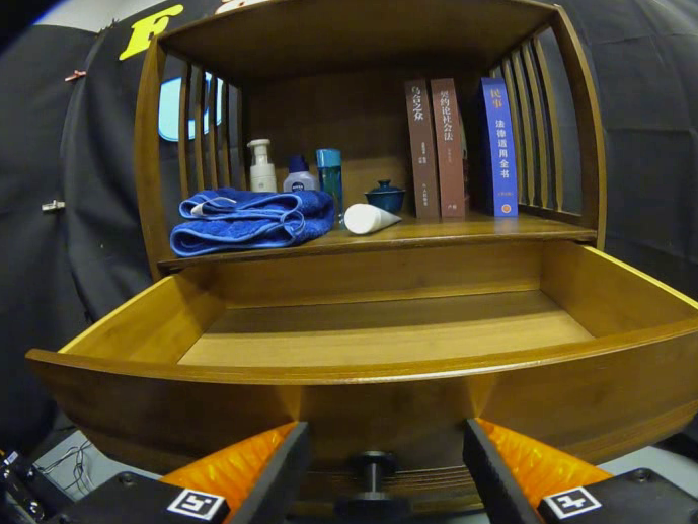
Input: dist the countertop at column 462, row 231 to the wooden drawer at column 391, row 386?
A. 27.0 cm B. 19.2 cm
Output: A
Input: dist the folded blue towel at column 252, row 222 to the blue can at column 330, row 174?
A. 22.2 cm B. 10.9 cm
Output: A
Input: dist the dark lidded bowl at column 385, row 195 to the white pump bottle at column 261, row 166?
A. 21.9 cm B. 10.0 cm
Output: A
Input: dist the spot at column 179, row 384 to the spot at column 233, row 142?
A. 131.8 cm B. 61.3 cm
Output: B
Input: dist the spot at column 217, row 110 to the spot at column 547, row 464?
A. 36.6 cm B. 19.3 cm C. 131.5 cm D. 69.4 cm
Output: D
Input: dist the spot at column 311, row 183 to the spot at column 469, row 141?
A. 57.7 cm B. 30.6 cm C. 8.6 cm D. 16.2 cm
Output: B
